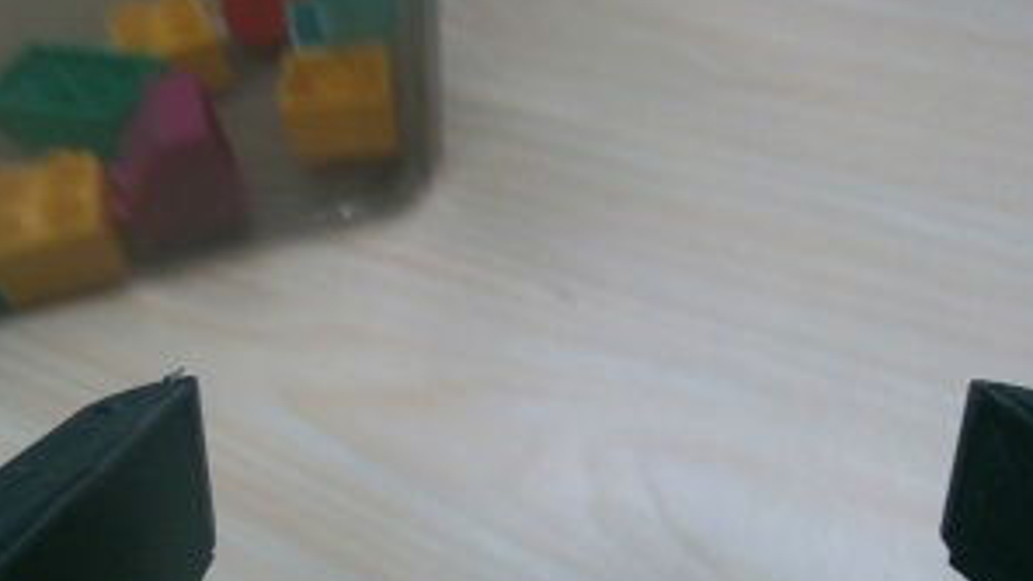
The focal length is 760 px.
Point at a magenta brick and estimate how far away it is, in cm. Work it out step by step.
Location: (179, 175)
Edges: (113, 173), (228, 148)
Size in the image = √((228 − 113)² + (173 − 148)²) = 118 px
Real size ≈ 2.8 cm
Depth = focal length × real size / size in the image = 760 × 2.8 / 118 = 18.0 cm
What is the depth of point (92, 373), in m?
0.20
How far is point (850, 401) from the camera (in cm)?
18.3
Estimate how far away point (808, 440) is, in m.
0.18
